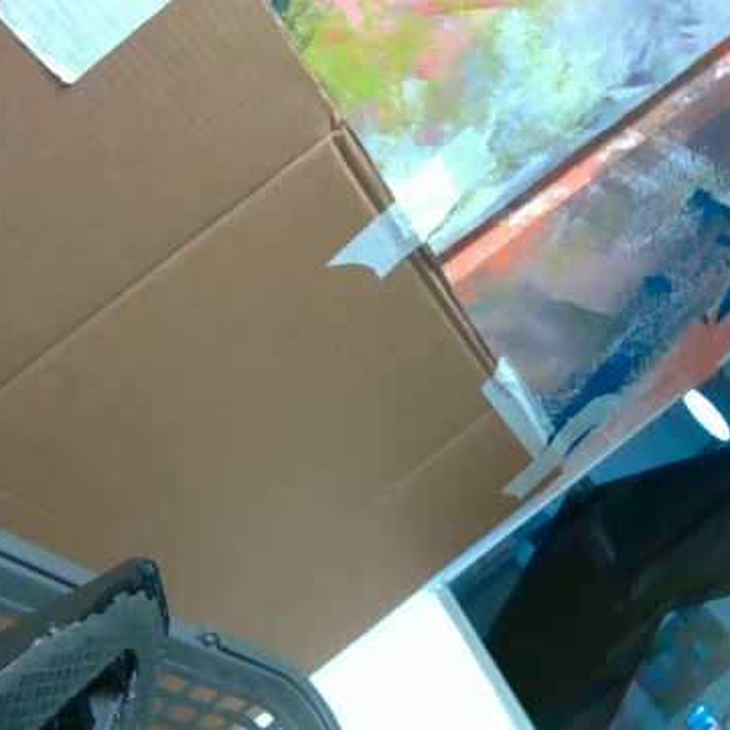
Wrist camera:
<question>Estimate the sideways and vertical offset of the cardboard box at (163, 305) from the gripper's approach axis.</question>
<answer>left 210 millimeters, down 100 millimeters</answer>
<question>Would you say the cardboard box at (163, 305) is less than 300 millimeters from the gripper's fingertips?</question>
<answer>no</answer>
